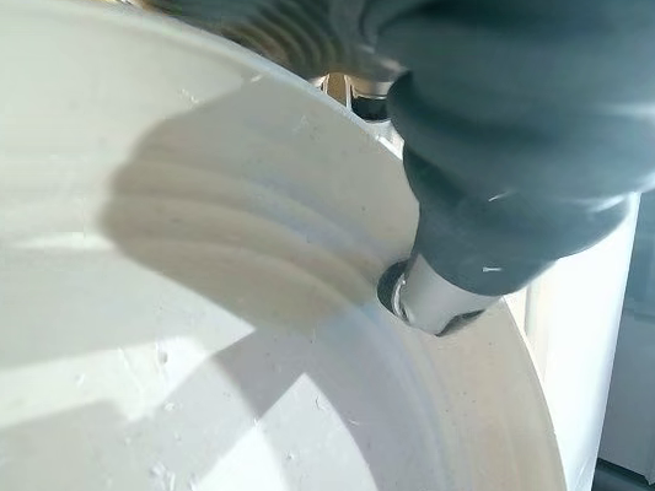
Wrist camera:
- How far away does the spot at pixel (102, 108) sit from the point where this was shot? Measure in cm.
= 6.4
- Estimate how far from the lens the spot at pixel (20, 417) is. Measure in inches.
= 2.4
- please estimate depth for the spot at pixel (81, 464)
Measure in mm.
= 64
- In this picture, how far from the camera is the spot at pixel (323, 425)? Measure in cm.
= 9.1
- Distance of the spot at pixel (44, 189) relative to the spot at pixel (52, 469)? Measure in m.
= 0.047
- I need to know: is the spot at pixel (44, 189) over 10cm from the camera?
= Nope
